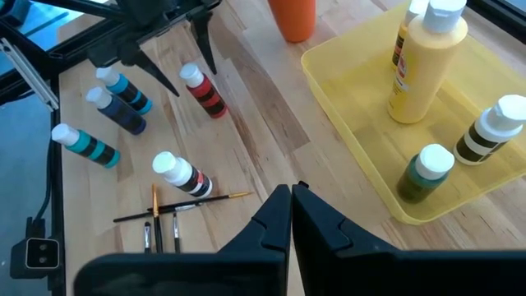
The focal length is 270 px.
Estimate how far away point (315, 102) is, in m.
0.406
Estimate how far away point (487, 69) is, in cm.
30.8
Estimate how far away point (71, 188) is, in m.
0.450
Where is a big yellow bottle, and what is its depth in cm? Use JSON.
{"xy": [437, 29], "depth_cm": 23.2}
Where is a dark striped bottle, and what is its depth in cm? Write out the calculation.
Position in the image: (76, 139)
Edge pixels: (80, 154), (90, 135)
Size in the image = sqrt((90 - 80)^2 + (154 - 135)^2) = 21 px
Actual size ≈ 3.2 cm
Depth = focal length * actual size / size in the image = 270 * 3.2 / 21 = 41.1 cm
